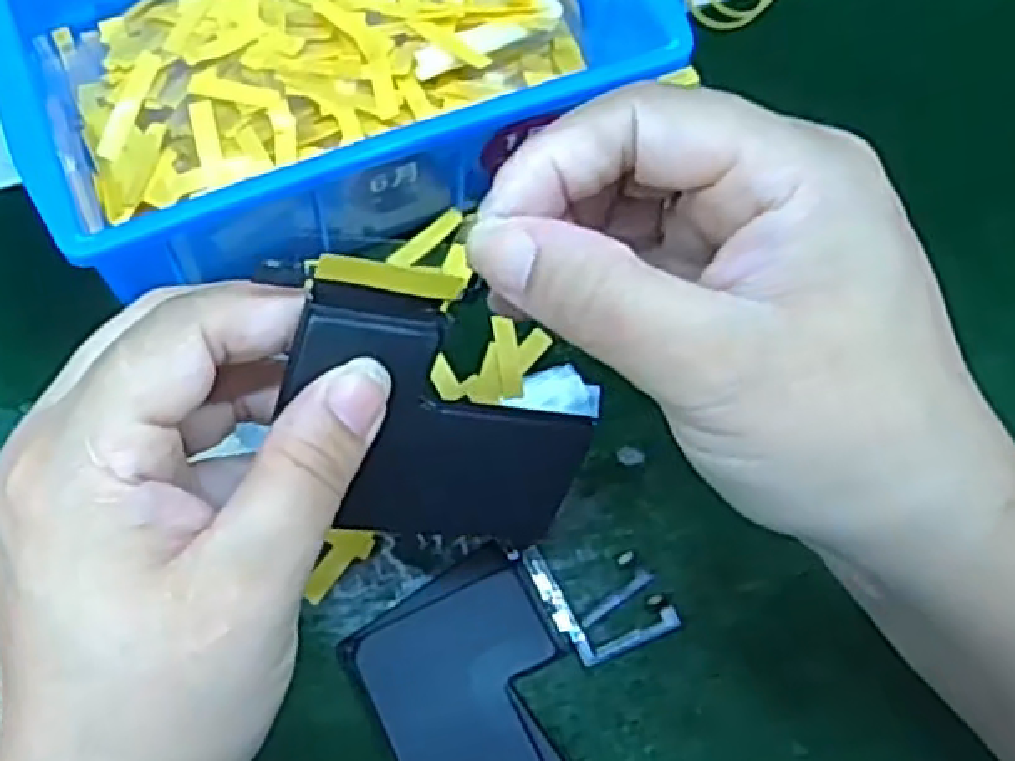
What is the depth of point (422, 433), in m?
0.22
